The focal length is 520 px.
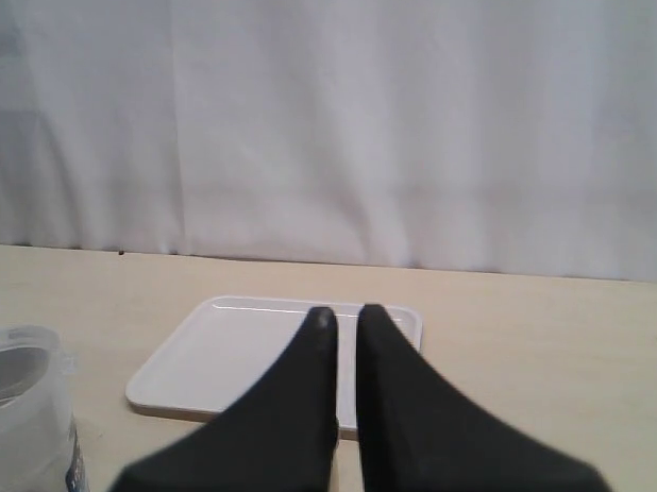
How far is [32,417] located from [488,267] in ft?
1.942

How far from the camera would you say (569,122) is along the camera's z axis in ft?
2.007

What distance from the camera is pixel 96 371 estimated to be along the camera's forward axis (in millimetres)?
551

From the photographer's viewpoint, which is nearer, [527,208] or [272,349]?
[272,349]

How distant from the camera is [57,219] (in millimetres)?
852

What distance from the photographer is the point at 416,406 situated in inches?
2.95

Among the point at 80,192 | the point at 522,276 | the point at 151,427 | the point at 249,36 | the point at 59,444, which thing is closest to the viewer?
the point at 59,444

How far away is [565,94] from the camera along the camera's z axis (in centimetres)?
59.9

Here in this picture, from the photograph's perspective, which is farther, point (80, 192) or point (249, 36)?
point (80, 192)

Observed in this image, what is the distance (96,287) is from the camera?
2.415ft

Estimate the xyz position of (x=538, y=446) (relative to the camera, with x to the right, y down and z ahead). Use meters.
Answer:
(0.025, 0.024, 0.064)

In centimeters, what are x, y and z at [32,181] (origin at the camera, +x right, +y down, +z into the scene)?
(-46.5, -10.2, 82.9)

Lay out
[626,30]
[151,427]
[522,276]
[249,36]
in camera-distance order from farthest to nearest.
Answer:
[522,276], [249,36], [626,30], [151,427]

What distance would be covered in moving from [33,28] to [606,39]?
724mm

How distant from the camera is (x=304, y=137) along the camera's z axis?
0.693 meters

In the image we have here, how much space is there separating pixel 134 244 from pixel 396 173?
43.7 cm

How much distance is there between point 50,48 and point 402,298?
1.929 ft

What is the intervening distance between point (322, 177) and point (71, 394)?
1.278 ft

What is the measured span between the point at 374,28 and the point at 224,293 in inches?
15.17

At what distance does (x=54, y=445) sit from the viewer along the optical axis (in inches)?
10.42

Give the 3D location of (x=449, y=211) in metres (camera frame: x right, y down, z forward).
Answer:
(0.160, -0.045, 0.695)

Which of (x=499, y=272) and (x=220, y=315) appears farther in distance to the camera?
(x=499, y=272)

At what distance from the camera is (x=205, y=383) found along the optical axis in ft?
1.712
